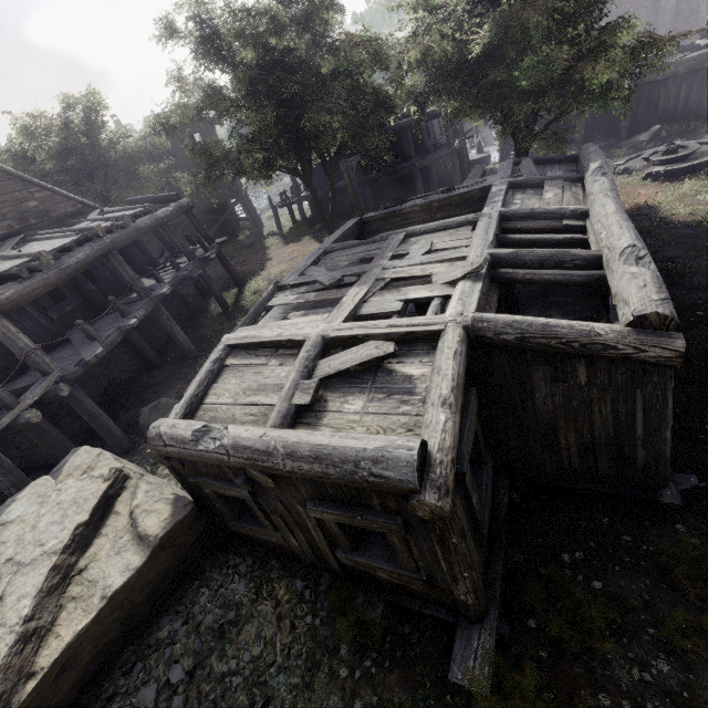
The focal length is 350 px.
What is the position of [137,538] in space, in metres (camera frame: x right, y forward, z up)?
(-3.37, 5.52, -2.87)

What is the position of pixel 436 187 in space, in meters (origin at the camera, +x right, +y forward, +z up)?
(5.90, 25.33, 11.91)

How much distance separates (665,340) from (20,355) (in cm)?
1242

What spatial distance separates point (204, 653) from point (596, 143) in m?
29.7

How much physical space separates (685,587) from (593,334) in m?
3.46

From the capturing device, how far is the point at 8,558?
5566 mm

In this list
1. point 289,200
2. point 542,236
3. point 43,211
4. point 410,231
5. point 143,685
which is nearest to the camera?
point 143,685

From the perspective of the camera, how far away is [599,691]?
13.1 feet

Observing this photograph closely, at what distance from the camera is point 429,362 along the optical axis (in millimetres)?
4746

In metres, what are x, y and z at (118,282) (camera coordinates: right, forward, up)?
(-9.78, 14.73, 2.97)

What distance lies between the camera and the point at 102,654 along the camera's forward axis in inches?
215

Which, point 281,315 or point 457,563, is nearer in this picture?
point 457,563

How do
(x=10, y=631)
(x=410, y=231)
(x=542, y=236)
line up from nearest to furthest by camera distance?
(x=10, y=631) → (x=542, y=236) → (x=410, y=231)

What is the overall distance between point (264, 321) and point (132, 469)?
4084 millimetres

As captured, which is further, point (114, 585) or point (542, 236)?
point (542, 236)

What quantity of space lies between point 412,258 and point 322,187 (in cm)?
2153

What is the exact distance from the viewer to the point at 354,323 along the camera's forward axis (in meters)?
5.77

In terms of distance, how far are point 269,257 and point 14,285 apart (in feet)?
52.7

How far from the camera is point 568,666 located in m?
4.21

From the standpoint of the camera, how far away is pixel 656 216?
1290 centimetres

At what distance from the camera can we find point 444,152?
22.1 metres

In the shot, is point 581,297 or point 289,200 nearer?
point 581,297

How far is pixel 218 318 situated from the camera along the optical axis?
55.0 feet
